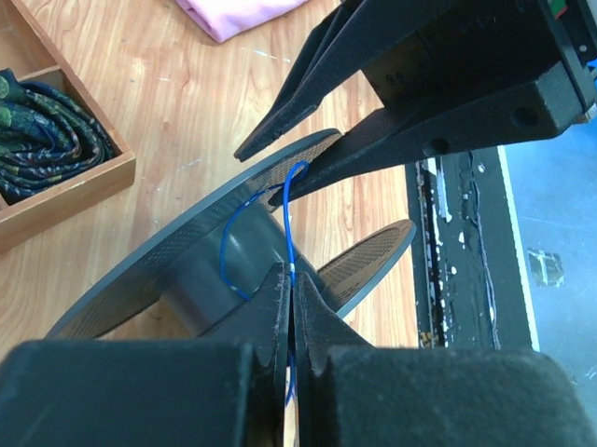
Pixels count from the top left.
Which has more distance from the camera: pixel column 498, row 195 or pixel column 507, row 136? pixel column 498, row 195
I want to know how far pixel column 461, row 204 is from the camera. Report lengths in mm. 478 mm
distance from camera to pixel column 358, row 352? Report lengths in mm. 34 mm
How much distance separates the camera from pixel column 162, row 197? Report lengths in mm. 341 mm
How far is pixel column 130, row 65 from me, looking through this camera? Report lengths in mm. 372 mm
